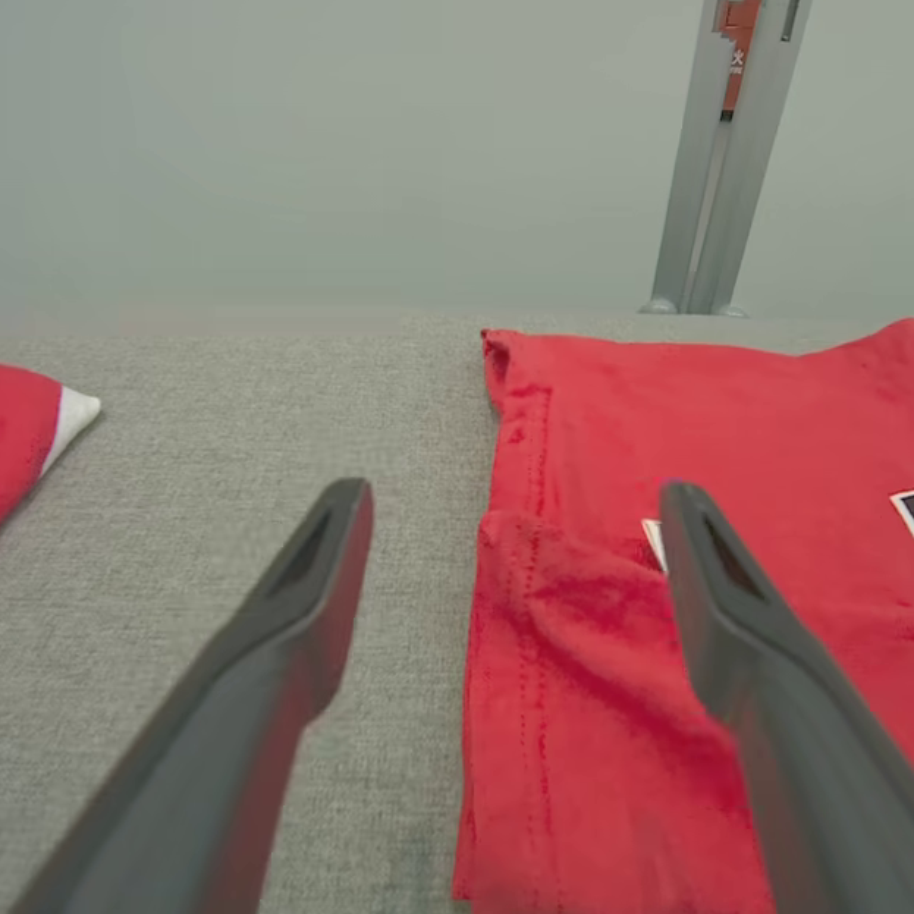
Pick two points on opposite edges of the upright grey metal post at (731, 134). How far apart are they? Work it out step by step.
Physical size ~ 7.6 cm
Opposite edges: (683, 124), (772, 144)
Size in pixels = sqrt((772 - 683)**2 + (144 - 124)**2) = 91 px
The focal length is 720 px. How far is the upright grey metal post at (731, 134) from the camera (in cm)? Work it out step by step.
Depth = focal length * physical size / size in pixels = 720 * 7.6 / 91 = 60.1 cm
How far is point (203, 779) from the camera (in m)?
0.06
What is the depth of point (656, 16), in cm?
54.4
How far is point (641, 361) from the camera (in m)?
0.31
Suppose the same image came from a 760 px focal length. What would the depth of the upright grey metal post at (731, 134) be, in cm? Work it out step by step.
Depth = focal length * physical size / size in pixels = 760 * 7.6 / 91 = 63.5 cm
